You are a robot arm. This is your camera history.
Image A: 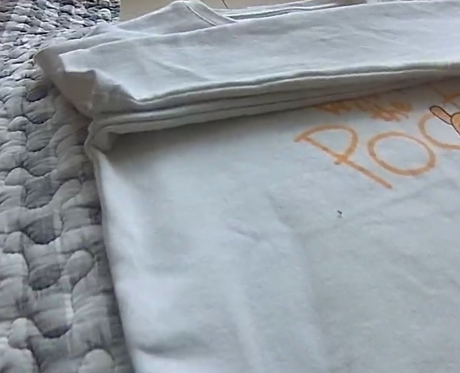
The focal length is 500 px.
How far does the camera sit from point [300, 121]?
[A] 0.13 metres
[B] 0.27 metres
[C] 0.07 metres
[B]
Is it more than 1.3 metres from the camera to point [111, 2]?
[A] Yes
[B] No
[B]
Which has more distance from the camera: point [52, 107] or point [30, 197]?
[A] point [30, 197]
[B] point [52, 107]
[B]
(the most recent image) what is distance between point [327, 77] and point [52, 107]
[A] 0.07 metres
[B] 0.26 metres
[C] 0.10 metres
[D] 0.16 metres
[D]
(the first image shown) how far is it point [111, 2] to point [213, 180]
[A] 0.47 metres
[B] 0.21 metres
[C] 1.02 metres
[A]
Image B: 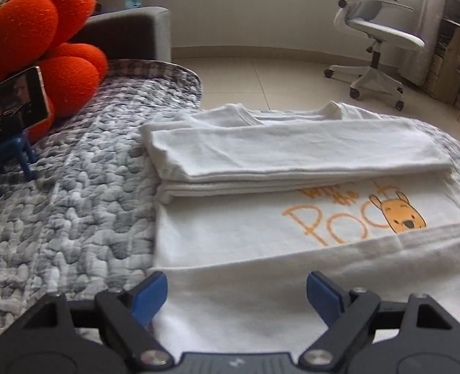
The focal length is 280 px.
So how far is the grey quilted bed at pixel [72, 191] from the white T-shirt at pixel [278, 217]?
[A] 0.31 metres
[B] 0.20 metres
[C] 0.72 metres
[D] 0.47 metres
[B]
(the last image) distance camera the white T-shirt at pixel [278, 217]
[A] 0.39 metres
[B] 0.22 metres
[B]
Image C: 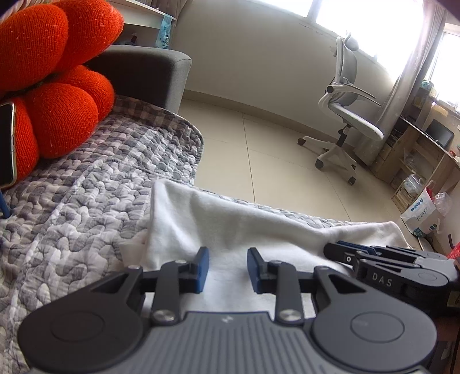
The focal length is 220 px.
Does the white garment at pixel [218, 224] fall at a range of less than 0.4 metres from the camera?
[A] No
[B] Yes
[B]
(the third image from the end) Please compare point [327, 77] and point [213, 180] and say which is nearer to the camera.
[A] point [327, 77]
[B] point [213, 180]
[B]
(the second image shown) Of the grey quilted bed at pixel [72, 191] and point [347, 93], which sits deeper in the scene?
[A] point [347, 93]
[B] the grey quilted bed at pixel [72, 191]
[A]
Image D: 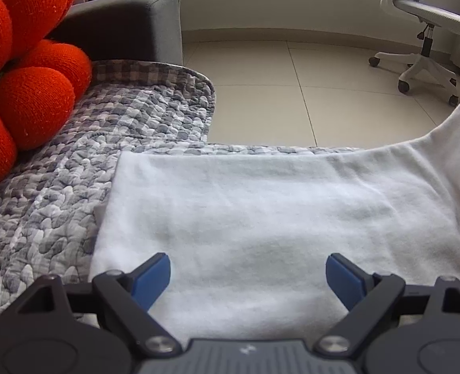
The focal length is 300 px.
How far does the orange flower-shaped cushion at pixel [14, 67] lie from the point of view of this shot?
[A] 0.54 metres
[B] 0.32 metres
[B]
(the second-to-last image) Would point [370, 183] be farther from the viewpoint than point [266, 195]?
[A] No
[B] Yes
[B]
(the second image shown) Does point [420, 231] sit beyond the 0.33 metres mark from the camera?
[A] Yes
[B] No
[B]
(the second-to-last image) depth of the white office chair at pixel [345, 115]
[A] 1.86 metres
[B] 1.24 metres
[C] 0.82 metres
[B]
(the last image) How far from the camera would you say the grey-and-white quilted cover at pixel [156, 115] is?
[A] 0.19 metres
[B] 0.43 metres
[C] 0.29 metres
[B]
